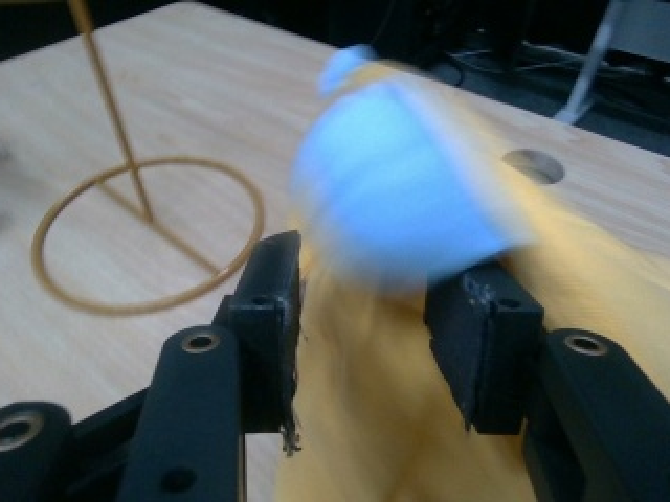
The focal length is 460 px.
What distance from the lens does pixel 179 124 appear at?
420 mm

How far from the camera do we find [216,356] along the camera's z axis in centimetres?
6.6

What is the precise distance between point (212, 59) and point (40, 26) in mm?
1089

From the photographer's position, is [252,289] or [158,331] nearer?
[252,289]

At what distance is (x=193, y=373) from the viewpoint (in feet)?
0.203

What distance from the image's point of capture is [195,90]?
465 mm

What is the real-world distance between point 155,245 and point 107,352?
0.277ft

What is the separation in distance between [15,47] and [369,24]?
1030mm

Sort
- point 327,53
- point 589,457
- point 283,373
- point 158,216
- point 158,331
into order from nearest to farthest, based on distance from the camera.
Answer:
point 589,457
point 283,373
point 158,331
point 158,216
point 327,53

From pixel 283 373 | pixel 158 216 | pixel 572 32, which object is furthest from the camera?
pixel 572 32

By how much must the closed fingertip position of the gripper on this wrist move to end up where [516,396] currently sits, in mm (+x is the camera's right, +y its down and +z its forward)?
(26, 18, -34)

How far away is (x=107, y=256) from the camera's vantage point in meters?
0.304

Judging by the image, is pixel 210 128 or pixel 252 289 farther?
pixel 210 128

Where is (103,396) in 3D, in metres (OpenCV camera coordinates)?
(-0.122, 0.077, 0.235)

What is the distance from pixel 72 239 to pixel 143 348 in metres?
0.115

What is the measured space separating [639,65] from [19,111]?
207.6cm

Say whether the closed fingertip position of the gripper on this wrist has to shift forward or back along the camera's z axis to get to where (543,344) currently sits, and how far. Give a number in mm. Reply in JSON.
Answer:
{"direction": "back", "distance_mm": 41}

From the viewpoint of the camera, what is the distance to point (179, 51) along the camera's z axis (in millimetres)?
532

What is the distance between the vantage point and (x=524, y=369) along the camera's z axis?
76 millimetres

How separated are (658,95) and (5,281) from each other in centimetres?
207.4

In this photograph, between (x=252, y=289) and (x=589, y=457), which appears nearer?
(x=589, y=457)

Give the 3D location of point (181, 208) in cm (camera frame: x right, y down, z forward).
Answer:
(-11.6, -3.2, 33.8)

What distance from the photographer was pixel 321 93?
465 mm

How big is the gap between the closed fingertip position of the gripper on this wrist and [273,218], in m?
0.227

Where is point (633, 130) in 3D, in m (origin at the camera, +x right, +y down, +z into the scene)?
(0.986, -0.399, 1.530)

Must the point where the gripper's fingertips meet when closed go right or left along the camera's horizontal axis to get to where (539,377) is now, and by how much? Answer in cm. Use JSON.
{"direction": "right", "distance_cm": 2.7}

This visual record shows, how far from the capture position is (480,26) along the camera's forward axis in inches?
75.48
